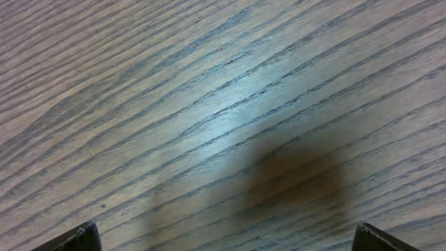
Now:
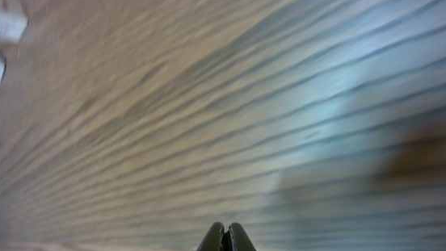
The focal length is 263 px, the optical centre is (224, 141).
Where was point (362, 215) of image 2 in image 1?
out of view
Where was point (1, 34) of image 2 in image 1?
out of view
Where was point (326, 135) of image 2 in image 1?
[112, 205]
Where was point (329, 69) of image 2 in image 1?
[103, 150]
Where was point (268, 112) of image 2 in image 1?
[63, 192]
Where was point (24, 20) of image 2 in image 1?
out of view
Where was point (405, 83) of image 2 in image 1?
[156, 156]
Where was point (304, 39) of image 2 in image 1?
[80, 127]
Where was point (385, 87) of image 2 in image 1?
[144, 161]
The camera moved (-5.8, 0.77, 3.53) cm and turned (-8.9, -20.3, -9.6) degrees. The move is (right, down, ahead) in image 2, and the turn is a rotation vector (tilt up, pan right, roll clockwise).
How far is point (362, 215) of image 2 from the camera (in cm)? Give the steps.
In image 1: out of view, so can't triangulate
Depth: about 11.7 cm
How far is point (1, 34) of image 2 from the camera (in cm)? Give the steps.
In image 1: out of view, so can't triangulate
Depth: about 23.5 cm
